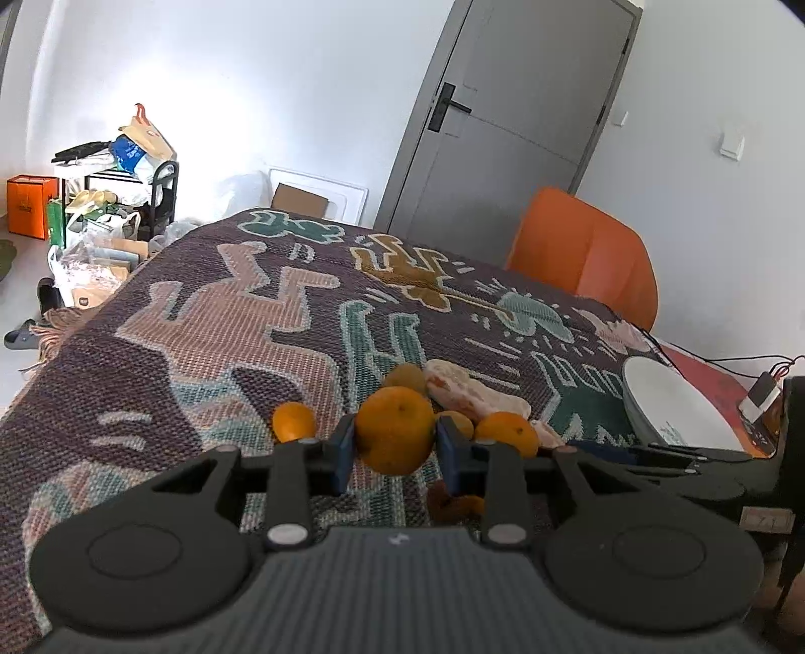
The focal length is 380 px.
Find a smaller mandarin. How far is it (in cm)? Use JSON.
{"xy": [293, 421], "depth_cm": 18.6}
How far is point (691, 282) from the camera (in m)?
0.934
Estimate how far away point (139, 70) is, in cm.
111.5
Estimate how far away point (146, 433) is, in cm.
15.9
